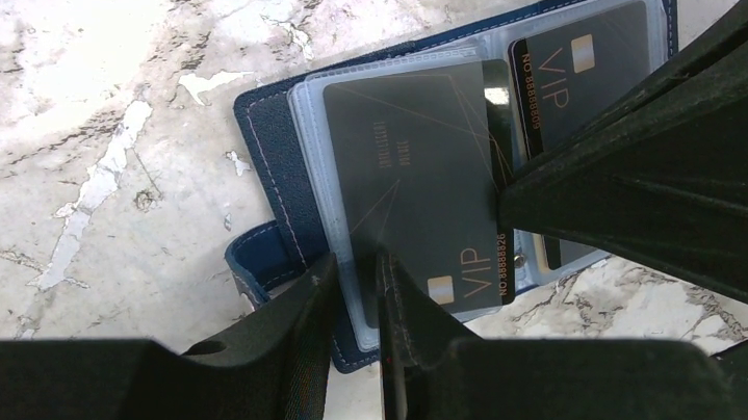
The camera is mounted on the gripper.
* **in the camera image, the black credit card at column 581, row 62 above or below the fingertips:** above
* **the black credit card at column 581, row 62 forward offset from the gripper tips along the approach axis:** 0.052m
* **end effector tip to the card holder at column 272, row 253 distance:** 0.028m
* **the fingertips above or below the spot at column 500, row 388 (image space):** above
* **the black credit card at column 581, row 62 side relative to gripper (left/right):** right
